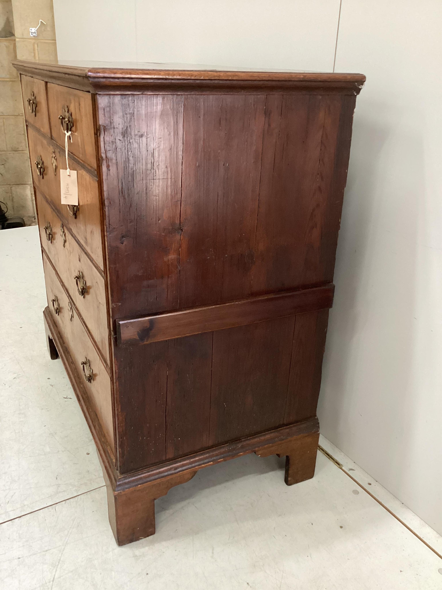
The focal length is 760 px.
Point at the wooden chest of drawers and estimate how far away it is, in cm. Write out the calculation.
Location: (188, 263)
Edge pixels: (152, 532), (188, 68)
Apparent span = sqrt((188 - 152)**2 + (532 - 68)**2) = 465 px
True span ~ 97.4 cm
Depth = focal length * true span / apparent span = 760 * 97.4 / 465 = 159.2 cm
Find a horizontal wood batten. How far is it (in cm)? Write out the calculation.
Location: (223, 315)
Edge pixels: (117, 334), (332, 295)
Apparent span = sqrt((332 - 117)**2 + (334 - 295)**2) = 219 px
True span ~ 46.5 cm
Depth = focal length * true span / apparent span = 760 * 46.5 / 219 = 161.4 cm
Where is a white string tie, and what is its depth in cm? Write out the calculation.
Location: (66, 149)
Edge pixels: (66, 131), (68, 176)
Apparent span = sqrt((68 - 66)**2 + (176 - 131)**2) = 45 px
True span ~ 9.3 cm
Depth = focal length * true span / apparent span = 760 * 9.3 / 45 = 157.1 cm
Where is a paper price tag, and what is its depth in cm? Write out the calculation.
Location: (69, 187)
Edge pixels: (66, 170), (70, 204)
Apparent span = sqrt((70 - 66)**2 + (204 - 170)**2) = 34 px
True span ~ 7.4 cm
Depth = focal length * true span / apparent span = 760 * 7.4 / 34 = 165.4 cm
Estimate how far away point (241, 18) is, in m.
2.062
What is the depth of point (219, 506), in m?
1.808
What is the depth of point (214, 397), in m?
1.701
